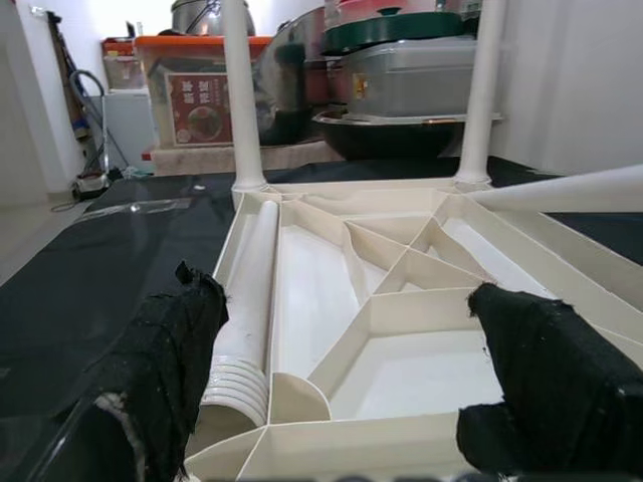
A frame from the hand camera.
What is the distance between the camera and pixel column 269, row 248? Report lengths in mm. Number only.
398
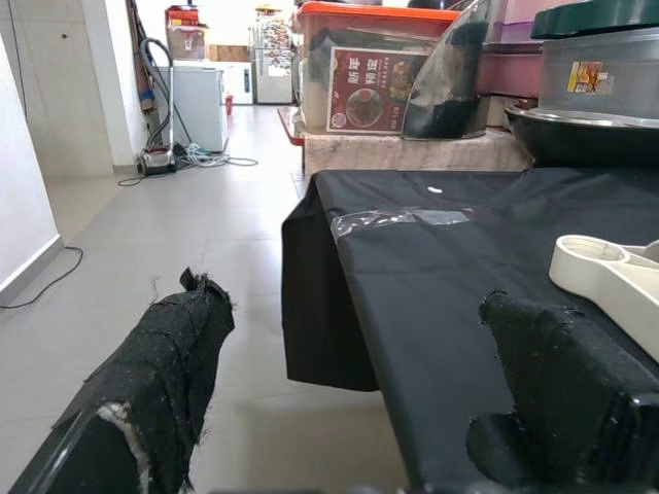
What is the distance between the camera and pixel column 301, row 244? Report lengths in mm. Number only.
773
